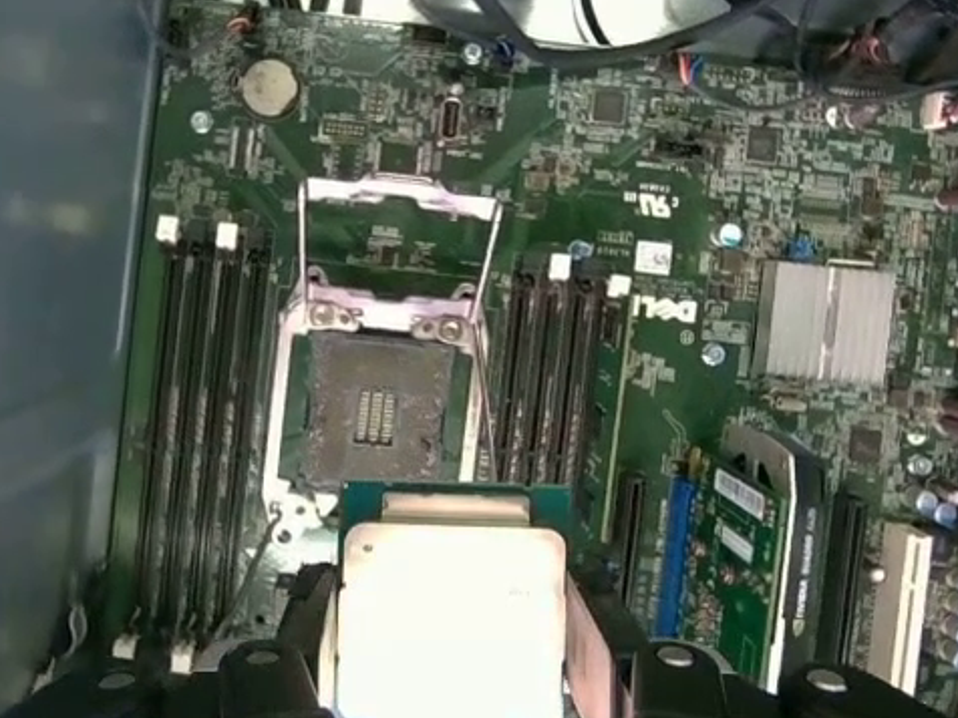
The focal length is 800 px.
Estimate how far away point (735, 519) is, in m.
0.249
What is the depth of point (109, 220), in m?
0.261
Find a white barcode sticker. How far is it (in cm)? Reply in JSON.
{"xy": [733, 489], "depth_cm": 25.3}
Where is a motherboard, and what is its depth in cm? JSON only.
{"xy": [437, 262], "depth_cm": 29.2}
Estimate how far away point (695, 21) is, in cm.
30.6
